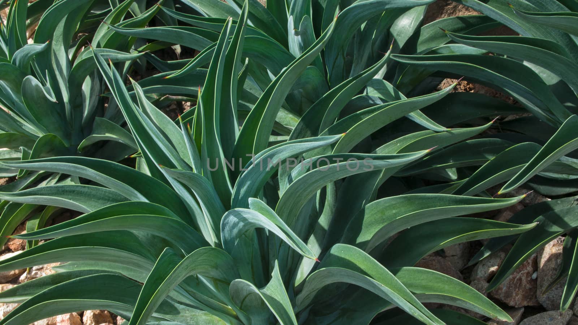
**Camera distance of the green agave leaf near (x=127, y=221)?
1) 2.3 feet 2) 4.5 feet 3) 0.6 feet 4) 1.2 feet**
2)

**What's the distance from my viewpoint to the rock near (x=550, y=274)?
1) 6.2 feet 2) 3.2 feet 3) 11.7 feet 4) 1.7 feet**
1)

